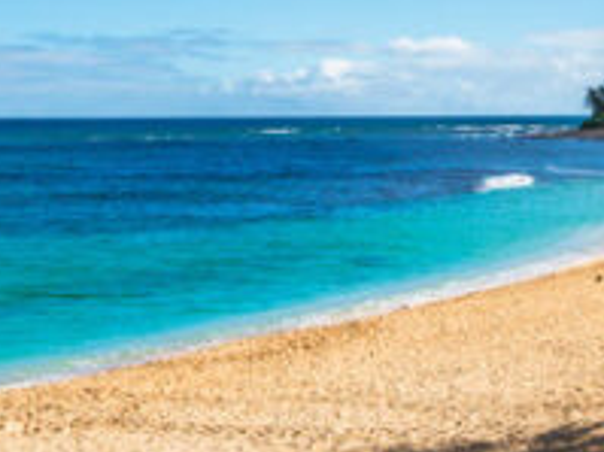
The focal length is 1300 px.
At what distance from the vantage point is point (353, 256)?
3628 cm

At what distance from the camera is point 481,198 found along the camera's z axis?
5830cm

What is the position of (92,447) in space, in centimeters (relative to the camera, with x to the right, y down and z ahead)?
(-233, 242, 1463)

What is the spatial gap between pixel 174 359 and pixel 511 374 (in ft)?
20.2

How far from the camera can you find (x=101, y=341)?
23545mm

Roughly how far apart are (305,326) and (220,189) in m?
43.3

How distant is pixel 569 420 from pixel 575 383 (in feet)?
7.53

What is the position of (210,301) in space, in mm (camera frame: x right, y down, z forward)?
(-1972, 1574, 28148)

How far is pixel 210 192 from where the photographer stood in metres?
64.9

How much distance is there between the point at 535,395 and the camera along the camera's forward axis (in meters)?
15.5

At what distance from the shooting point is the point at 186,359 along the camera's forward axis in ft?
68.1

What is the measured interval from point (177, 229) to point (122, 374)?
2562cm

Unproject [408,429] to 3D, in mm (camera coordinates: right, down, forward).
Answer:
(1136, 2157, 14240)

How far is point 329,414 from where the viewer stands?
15567 mm

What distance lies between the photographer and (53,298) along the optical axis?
28726 millimetres

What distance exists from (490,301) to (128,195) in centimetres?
3971

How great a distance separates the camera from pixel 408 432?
46.2ft
